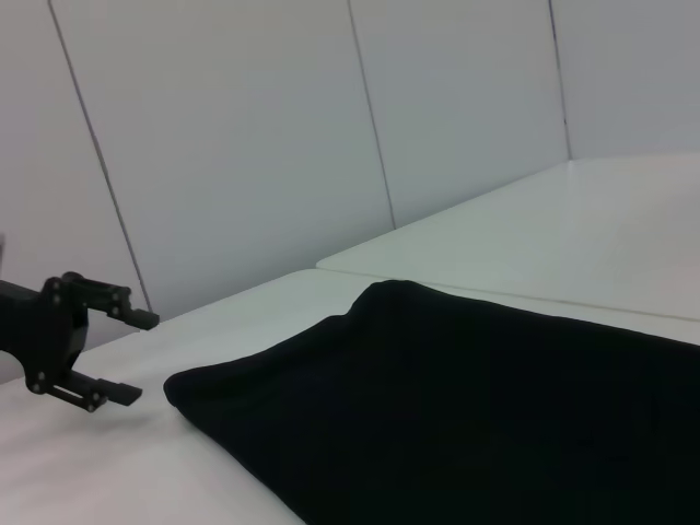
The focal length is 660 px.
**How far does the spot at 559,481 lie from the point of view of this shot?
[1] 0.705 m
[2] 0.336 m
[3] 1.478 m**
2

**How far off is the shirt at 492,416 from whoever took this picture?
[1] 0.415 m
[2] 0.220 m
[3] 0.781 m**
1

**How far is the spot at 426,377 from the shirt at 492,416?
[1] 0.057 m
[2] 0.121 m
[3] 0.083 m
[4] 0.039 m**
3

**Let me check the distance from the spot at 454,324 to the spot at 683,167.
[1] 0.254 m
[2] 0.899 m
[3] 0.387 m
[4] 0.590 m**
4

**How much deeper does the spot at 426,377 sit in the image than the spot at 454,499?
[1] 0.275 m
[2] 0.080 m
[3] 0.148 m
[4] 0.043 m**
3

